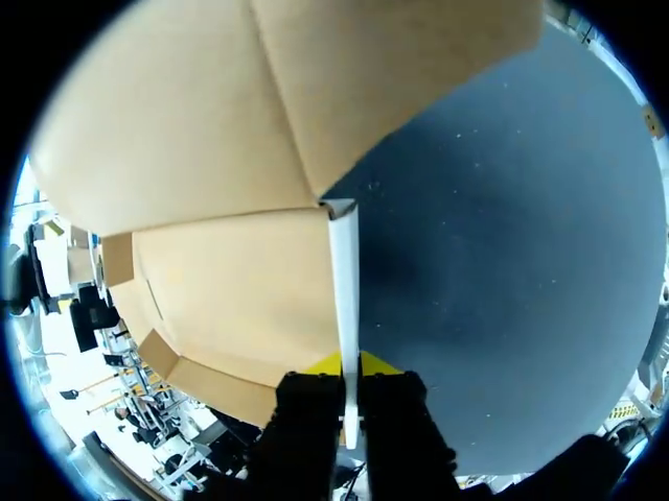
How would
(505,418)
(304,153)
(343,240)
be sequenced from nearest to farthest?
(343,240) → (304,153) → (505,418)

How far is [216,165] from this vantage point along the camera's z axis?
0.092 meters

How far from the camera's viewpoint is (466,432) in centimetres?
14.7

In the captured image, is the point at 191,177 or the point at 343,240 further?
the point at 191,177

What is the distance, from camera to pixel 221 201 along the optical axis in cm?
9.9

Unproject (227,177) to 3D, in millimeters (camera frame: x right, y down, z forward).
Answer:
(-63, -46, 94)

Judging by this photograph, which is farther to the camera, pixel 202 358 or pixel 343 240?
pixel 202 358

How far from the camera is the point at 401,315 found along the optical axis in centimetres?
15.6

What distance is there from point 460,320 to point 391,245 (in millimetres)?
76

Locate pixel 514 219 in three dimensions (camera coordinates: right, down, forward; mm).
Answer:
(120, -34, 123)

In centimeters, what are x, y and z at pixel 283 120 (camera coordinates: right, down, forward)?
(-3.0, -6.8, 8.2)

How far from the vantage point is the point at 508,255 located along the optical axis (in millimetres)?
127

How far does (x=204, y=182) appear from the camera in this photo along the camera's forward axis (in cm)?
9.5

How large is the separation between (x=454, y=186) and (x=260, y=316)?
0.502ft

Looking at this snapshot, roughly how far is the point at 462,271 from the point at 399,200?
0.067m

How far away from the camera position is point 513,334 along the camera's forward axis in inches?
5.12

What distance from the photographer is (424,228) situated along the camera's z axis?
144mm

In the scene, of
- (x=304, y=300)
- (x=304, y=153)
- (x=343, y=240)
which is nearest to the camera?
(x=343, y=240)

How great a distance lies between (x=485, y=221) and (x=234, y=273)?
16.5cm

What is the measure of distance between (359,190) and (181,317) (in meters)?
0.175

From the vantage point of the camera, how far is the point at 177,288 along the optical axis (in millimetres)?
124

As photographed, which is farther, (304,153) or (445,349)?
(445,349)

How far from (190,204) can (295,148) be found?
72 mm
